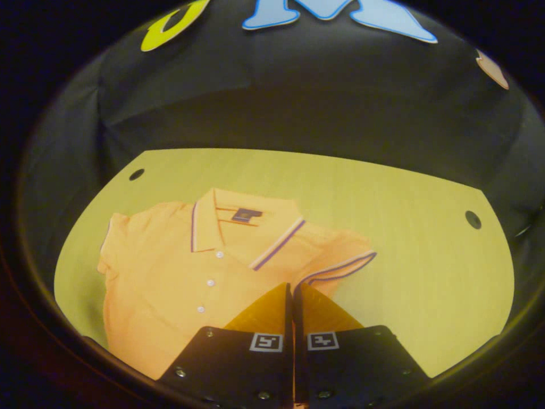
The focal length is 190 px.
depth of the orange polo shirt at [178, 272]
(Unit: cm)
about 19.5 centimetres
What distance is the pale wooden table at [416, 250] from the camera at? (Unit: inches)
about 7.9 inches
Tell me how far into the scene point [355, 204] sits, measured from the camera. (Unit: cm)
about 28.6 centimetres
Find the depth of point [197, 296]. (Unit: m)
about 0.174 metres
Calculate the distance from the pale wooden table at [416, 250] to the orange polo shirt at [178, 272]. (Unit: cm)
about 33.5 centimetres
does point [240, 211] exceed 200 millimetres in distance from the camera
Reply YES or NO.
YES
